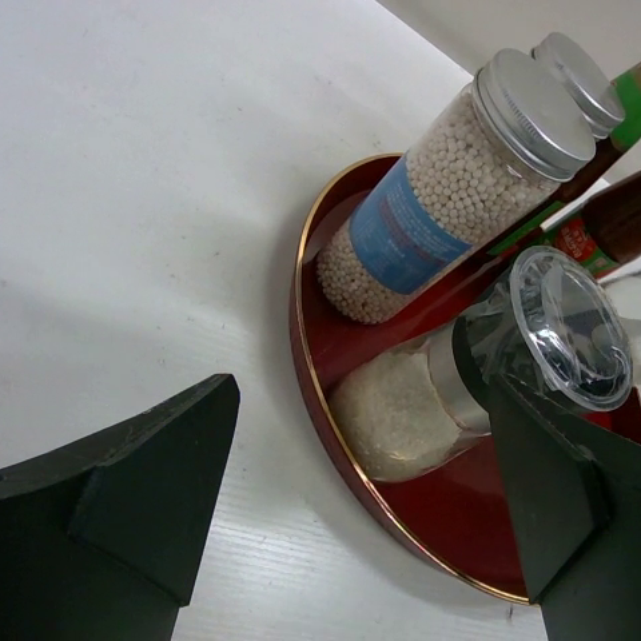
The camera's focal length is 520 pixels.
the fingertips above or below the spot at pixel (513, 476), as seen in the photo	Above.
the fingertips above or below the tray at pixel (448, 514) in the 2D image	Above.
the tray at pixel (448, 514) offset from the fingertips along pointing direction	1.8 cm.
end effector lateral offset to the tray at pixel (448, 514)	4.3 cm to the right.
